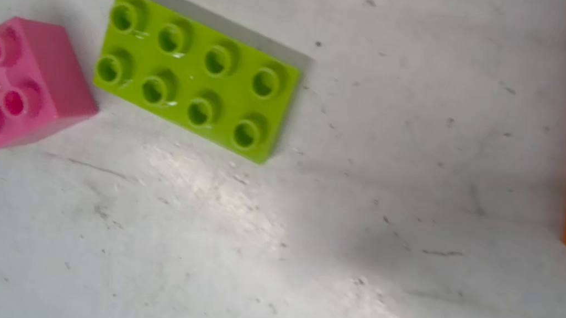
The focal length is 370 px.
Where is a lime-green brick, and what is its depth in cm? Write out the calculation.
Pixel: (169, 65)
Opposite edges: (105, 36), (283, 118)
Span in the image = √((283 - 105)² + (118 - 36)²) = 196 px
True span ≈ 6.3 cm
Depth = focal length · true span / span in the image = 370 · 6.3 / 196 = 11.9 cm
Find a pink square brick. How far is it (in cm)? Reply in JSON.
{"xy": [15, 74], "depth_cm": 11.7}
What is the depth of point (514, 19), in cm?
11.5
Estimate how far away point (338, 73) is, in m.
0.124
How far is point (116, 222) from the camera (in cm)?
14.1
